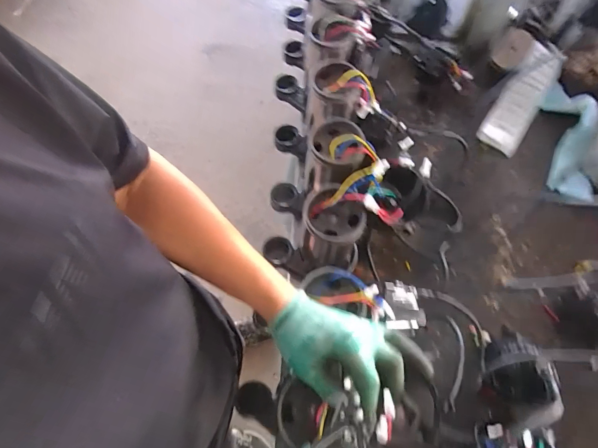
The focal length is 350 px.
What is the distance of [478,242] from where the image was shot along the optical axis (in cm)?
66.3

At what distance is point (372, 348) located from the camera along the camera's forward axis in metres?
0.364

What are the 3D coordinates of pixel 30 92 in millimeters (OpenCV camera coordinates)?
(-185, -91, 239)

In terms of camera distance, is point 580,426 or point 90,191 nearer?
point 90,191

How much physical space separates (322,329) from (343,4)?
64.7 cm

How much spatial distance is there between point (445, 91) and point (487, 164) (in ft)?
0.631

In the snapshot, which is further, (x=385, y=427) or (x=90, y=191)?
(x=385, y=427)

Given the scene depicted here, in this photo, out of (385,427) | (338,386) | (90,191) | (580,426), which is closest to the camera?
(90,191)

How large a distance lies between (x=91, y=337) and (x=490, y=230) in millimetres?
672

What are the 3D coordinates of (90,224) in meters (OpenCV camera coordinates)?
(-0.143, 0.000, 0.239)

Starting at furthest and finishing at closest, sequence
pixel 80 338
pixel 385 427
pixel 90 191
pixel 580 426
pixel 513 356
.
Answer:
pixel 580 426, pixel 513 356, pixel 385 427, pixel 90 191, pixel 80 338

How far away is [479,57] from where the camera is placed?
77.9 cm

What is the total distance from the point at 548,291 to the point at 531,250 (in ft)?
0.269

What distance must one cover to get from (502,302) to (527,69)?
539mm

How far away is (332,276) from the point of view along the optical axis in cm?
46.5

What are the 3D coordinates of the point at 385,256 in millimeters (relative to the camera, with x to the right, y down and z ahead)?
(163, 63, 660)

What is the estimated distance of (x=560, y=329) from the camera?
61.7 centimetres

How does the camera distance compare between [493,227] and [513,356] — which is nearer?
[513,356]

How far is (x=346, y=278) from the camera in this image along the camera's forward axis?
0.461 metres

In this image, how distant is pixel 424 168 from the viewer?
1.570 ft

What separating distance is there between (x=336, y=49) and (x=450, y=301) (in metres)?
0.480

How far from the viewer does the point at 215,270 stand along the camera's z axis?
0.393 meters

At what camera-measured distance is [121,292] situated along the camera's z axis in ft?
0.869
